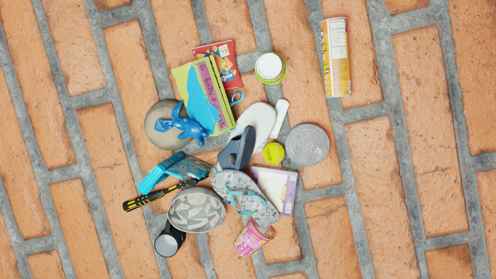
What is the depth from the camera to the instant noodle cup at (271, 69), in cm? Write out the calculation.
Edges: (271, 51), (271, 84)
Physical size across the line of sight ≈ 9.6 cm
Apparent size = 84 - 51 = 33 px
Focal length ≈ 360 px
Depth = focal length * physical size / apparent size = 360 * 9.6 / 33 = 104.7 cm
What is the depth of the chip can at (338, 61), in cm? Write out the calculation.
Edges: (333, 17), (338, 97)
Physical size across the line of sight ≈ 22.6 cm
Apparent size = sqrt((338 - 333)^2 + (97 - 17)^2) = 80 px
Depth = focal length * physical size / apparent size = 360 * 22.6 / 80 = 101.7 cm
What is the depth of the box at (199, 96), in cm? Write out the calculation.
Edges: (191, 61), (218, 135)
Physical size across the line of sight ≈ 22.8 cm
Apparent size = sqrt((218 - 191)^2 + (135 - 61)^2) = 79 px
Depth = focal length * physical size / apparent size = 360 * 22.8 / 79 = 103.9 cm
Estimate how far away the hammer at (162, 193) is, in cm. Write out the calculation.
Edges: (123, 208), (208, 174)
Physical size across the line of sight ≈ 29.0 cm
Apparent size = sqrt((208 - 123)^2 + (208 - 174)^2) = 92 px
Depth = focal length * physical size / apparent size = 360 * 29.0 / 92 = 113.5 cm
